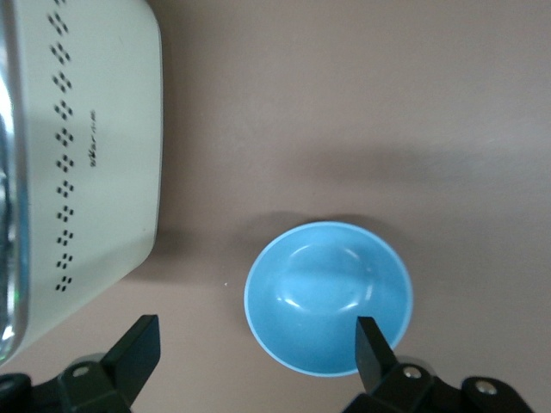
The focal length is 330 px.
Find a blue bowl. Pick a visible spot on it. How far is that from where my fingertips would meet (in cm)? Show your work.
Where the fingertips would meet: pixel (257, 336), depth ≈ 16.4 cm
Blue bowl: pixel (324, 274), depth ≈ 30.4 cm
Ahead = object depth - fingertip depth = 30.4 - 16.4 = 14.0 cm
Right of the fingertips ≈ 5.2 cm
Down from the fingertips ≈ -0.3 cm
Distance = √(ahead² + right² + down²) = √(14.0² + 5.2² + (-0.3)²) = 14.9 cm
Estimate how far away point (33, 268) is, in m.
0.15
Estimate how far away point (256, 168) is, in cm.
30.5
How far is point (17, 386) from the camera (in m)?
0.10
